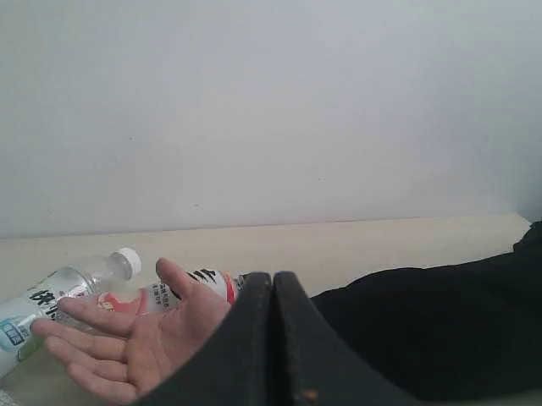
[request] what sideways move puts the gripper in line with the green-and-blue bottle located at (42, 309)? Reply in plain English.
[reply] The lateral shift required before the jaws line up with the green-and-blue bottle located at (42, 309) is 22.5 cm left.
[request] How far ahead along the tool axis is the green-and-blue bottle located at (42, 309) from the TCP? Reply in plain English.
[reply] The green-and-blue bottle located at (42, 309) lies ahead of the gripper tips, along the gripper axis, by 25.7 cm.
